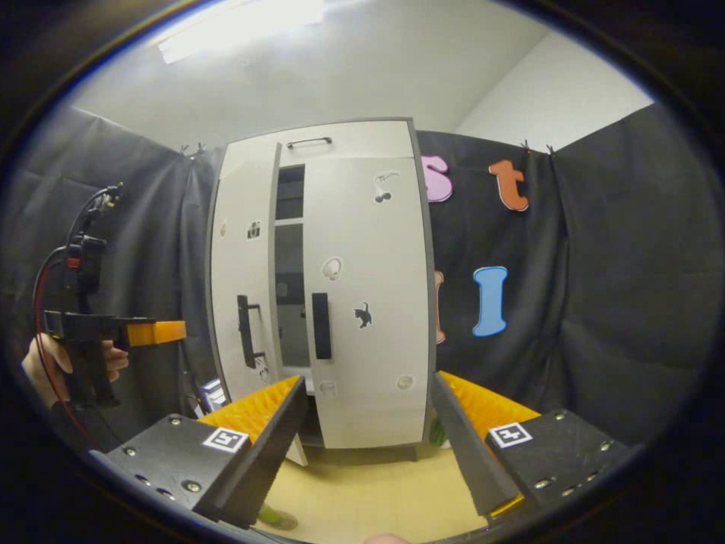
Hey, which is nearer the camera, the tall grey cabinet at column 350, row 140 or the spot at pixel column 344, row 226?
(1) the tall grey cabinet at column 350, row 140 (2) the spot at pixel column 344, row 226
2
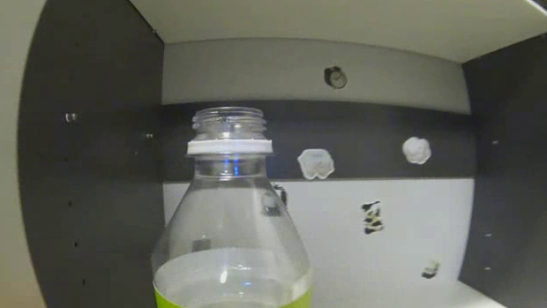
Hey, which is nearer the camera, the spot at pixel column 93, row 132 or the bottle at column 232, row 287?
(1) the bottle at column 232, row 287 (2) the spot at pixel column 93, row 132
1
